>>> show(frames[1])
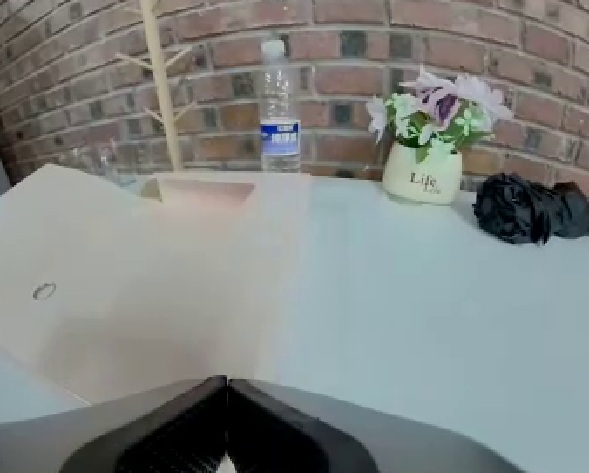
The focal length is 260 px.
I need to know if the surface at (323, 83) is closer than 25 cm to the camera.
nope
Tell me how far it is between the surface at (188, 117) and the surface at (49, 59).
41.9 cm
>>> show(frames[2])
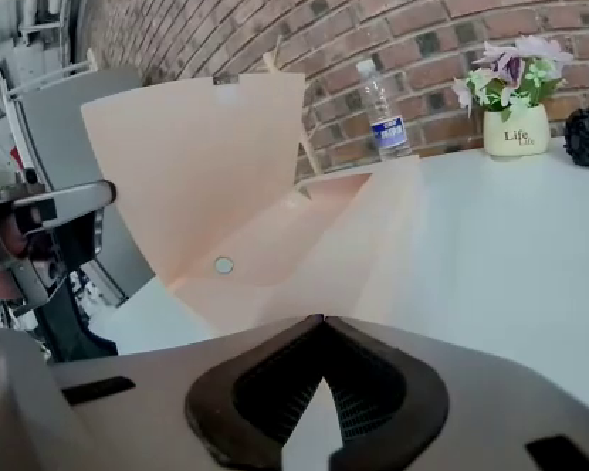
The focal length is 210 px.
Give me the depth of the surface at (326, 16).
32.3 cm
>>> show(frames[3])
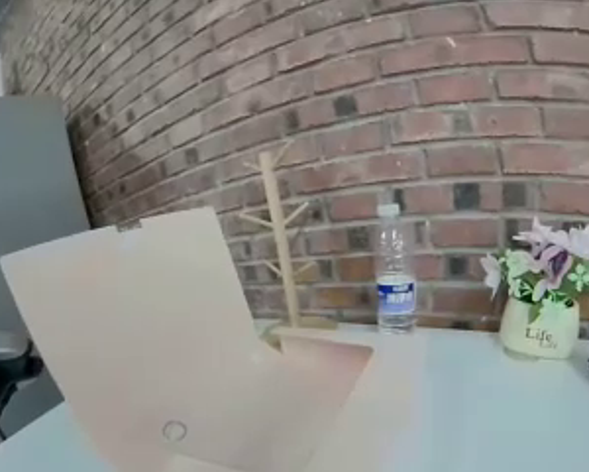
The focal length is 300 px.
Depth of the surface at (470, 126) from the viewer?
45.6 cm
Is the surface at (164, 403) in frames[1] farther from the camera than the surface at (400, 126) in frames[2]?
nope
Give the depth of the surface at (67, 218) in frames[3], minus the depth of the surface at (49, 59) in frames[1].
38.2 cm
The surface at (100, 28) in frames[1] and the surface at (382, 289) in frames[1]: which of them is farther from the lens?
the surface at (100, 28) in frames[1]
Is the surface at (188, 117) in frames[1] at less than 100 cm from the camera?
yep
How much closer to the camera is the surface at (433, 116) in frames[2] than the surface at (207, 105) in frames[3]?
31.2 cm
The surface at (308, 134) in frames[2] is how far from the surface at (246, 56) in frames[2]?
29.5 cm
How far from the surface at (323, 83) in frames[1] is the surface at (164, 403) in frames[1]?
49.0 cm
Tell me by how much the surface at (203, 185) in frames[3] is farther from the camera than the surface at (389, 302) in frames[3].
27.1 cm
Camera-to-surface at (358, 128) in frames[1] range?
46.6 cm
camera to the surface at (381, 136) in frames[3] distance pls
52.0 cm
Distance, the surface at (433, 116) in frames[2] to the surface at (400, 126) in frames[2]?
12.0 cm
